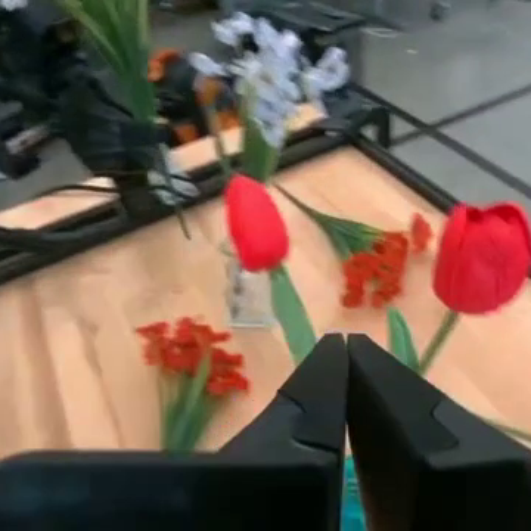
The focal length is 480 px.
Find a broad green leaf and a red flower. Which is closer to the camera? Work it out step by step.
Broad green leaf: pixel (286, 301), depth ≈ 24.0 cm
Red flower: pixel (486, 251), depth ≈ 16.7 cm
Compare the depths: 16.7 < 24.0
Answer: red flower
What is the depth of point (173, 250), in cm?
67.8
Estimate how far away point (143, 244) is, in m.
0.692
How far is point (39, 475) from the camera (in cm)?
3.4
